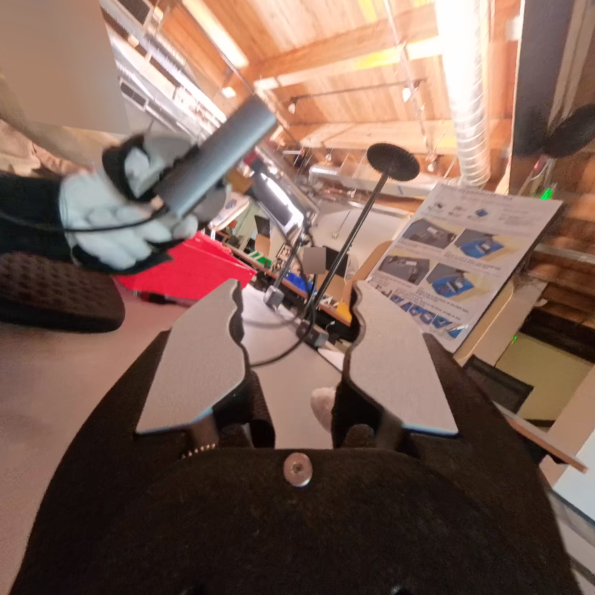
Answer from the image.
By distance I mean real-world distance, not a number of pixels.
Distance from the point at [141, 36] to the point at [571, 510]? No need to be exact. about 8.0 m
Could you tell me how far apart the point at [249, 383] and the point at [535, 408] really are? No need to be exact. about 6.9 m
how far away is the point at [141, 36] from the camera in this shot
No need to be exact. about 3.3 m
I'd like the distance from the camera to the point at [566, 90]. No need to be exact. about 2.0 m
